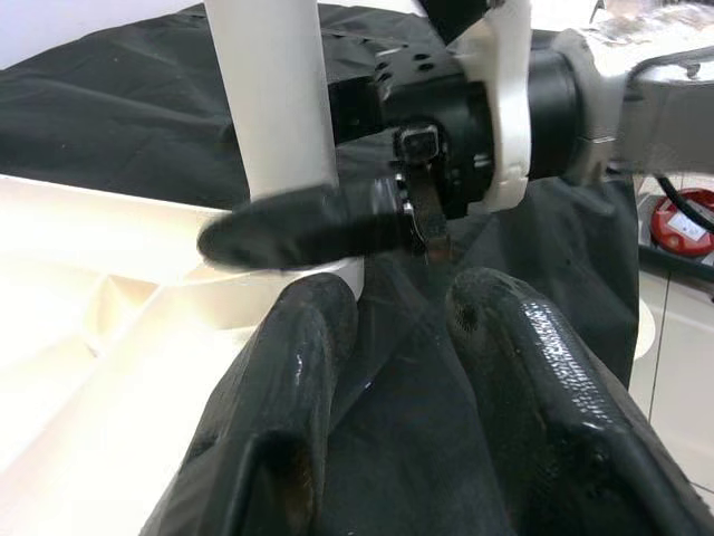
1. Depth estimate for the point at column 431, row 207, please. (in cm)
14.8
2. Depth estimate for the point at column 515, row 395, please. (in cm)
6.5
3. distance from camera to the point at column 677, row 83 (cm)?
14.5
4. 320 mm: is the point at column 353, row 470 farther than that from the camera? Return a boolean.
False
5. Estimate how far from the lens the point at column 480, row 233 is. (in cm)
27.1
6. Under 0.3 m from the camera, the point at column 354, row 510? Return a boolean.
True
